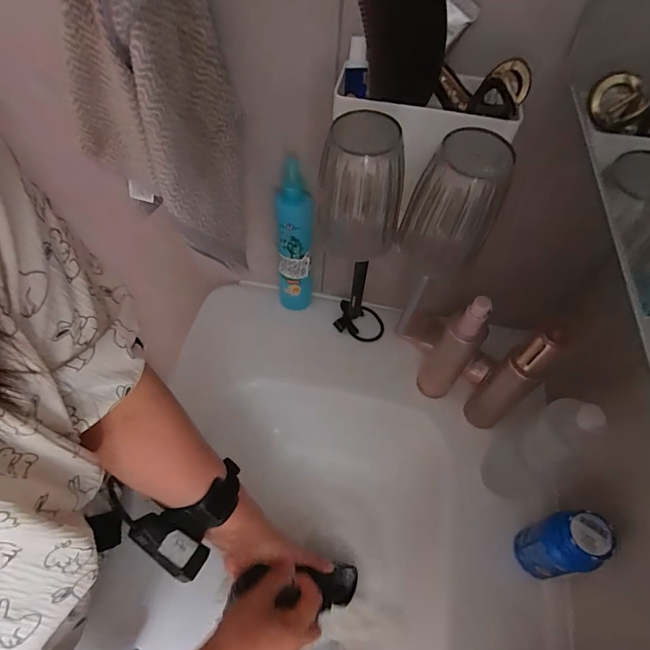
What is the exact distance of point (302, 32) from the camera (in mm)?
354

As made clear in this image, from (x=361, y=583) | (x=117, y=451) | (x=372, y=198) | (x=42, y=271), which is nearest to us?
(x=42, y=271)

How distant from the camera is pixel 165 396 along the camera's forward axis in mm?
329

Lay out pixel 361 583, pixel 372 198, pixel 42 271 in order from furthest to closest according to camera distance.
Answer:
pixel 361 583 → pixel 372 198 → pixel 42 271

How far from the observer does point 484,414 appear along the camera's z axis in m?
0.455

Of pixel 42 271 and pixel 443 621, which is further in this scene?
pixel 443 621

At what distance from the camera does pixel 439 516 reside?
46.0 centimetres

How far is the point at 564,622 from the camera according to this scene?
14.43 inches

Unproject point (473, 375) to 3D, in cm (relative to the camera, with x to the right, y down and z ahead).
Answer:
(19.3, 6.9, 50.8)

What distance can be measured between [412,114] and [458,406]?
1.078 feet

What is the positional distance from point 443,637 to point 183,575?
30.2cm

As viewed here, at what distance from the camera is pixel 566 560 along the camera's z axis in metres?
0.319

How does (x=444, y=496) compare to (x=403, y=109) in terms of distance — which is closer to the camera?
(x=403, y=109)

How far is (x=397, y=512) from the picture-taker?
47.6 cm

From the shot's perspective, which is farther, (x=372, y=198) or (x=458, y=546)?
(x=458, y=546)

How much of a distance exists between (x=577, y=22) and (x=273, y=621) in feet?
1.744

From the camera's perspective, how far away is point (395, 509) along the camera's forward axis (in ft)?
1.564

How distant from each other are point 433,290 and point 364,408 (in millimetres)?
185

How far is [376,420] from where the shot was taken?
1.624ft

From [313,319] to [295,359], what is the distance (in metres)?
0.074

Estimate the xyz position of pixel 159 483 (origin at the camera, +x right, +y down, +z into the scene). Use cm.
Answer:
(-14.3, 13.8, 32.0)

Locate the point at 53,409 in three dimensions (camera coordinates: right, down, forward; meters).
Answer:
(-0.148, 0.047, 0.205)

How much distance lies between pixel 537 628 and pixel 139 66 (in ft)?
2.049
